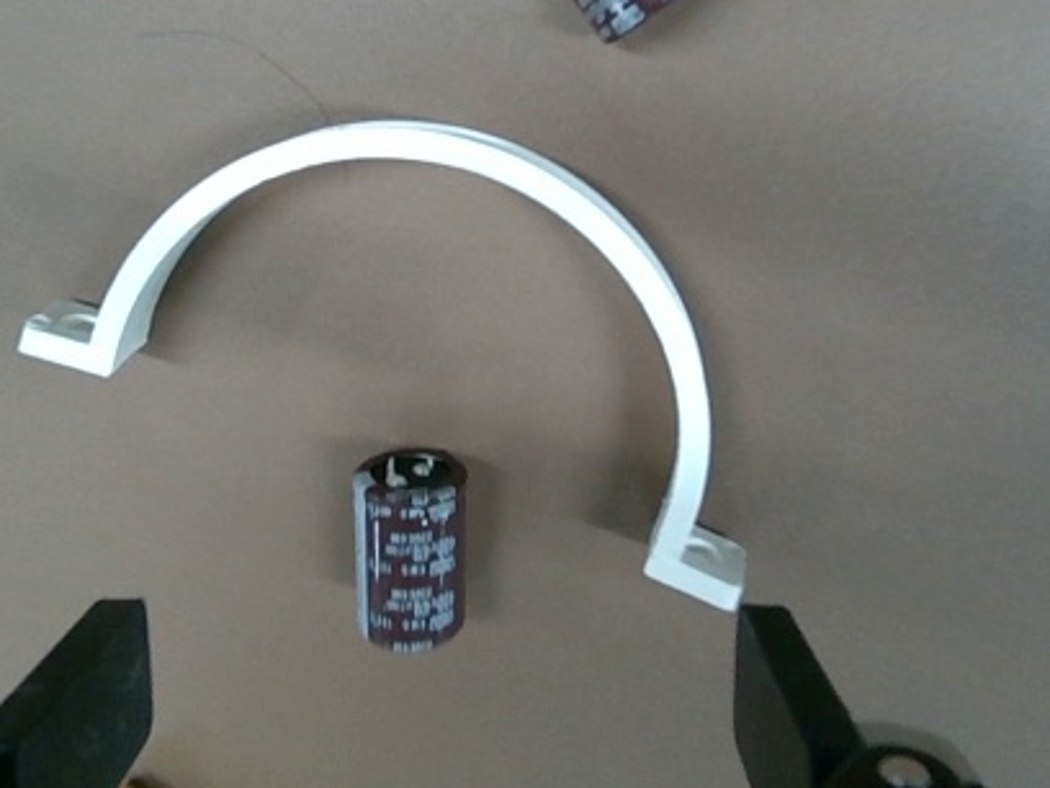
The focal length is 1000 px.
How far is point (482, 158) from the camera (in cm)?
23.5
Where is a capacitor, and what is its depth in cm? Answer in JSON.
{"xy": [407, 542], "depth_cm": 25.7}
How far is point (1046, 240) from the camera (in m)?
0.252
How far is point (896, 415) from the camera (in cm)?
26.7
